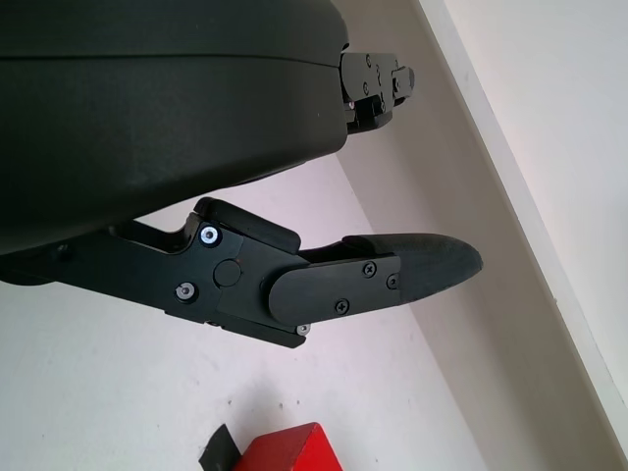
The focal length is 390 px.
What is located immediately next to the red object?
A small black object
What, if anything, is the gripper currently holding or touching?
The gripper does not appear to be holding or touching anything.
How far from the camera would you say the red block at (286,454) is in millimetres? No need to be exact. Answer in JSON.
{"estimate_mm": 190}
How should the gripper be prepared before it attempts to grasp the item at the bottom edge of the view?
The gripper should be moved so that the item lies between its open fingers before they close gently on its opposite sides.
